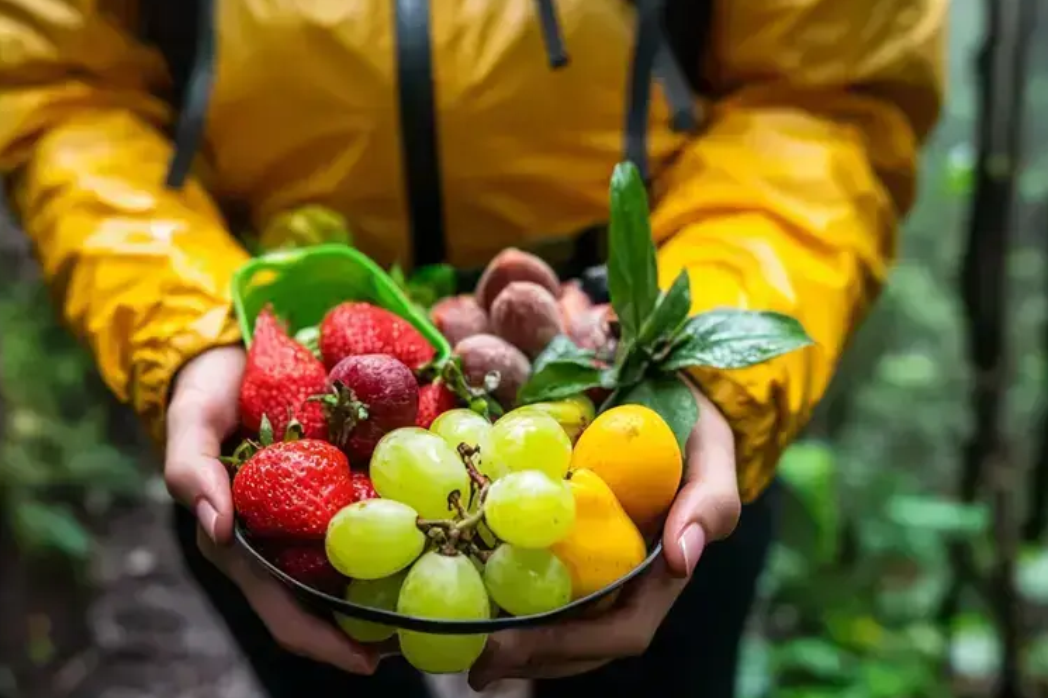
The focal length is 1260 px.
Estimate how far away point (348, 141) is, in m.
0.56
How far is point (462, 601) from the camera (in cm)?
40.3
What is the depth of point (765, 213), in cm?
55.3
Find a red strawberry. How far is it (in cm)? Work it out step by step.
Pixel: (280, 380)
Opposite edges: (266, 308), (305, 436)
Apparent size = √((305 - 266)² + (436 - 308)²) = 134 px
Actual size ≈ 5.1 cm
Distance = focal length · actual size / apparent size = 1260 · 5.1 / 134 = 48.0 cm
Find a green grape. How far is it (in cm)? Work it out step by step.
Pixel: (445, 603)
Opposite edges: (439, 671), (446, 555)
Apparent size = √((446 - 439)² + (671 - 555)²) = 116 px
Actual size ≈ 3.8 cm
Distance = focal length · actual size / apparent size = 1260 · 3.8 / 116 = 41.3 cm
